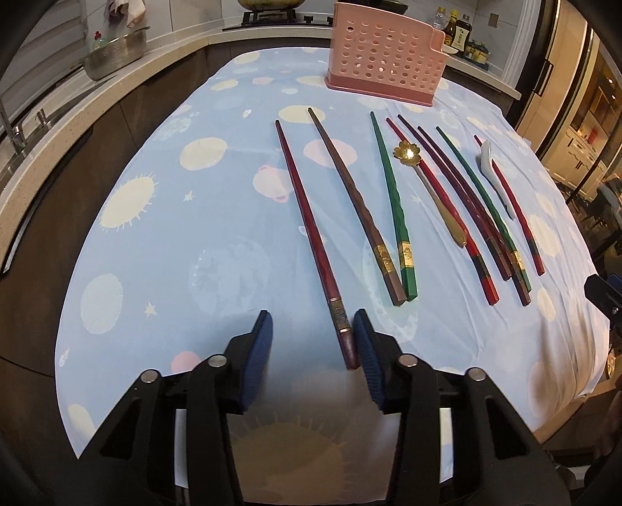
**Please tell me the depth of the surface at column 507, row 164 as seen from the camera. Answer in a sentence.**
The range from the camera to the surface at column 507, row 164 is 25.1 centimetres.

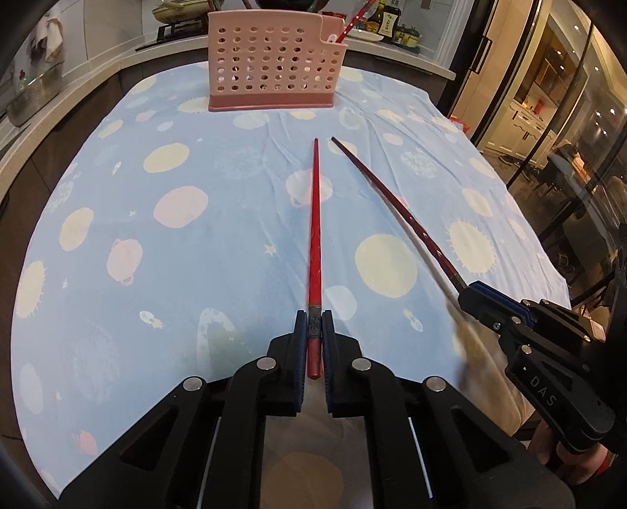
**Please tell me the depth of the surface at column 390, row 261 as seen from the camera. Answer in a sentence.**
The range from the camera to the surface at column 390, row 261 is 17.9 centimetres.

